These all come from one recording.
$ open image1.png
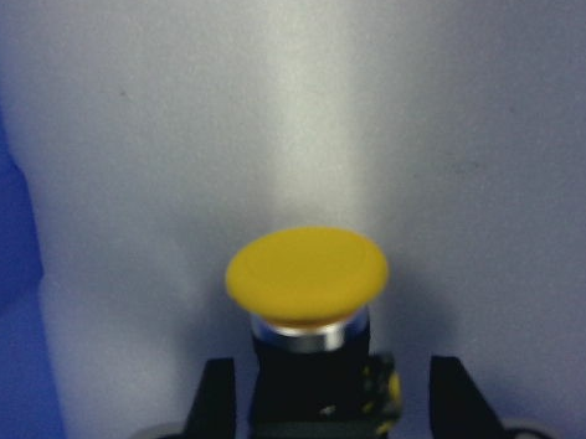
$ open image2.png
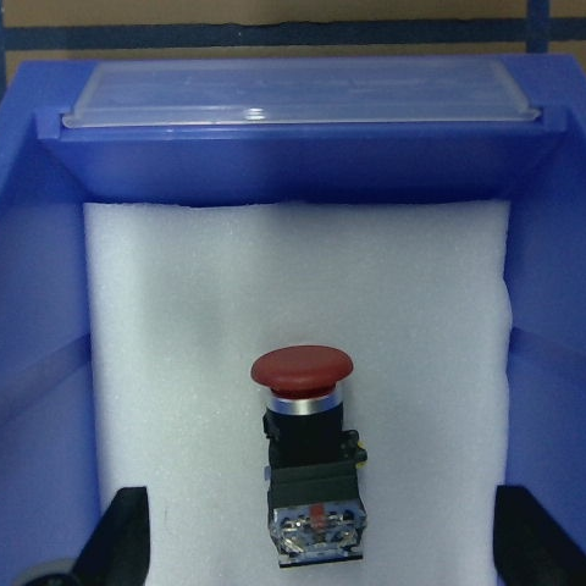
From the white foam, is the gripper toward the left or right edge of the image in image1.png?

left

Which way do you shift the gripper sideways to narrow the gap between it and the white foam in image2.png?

left

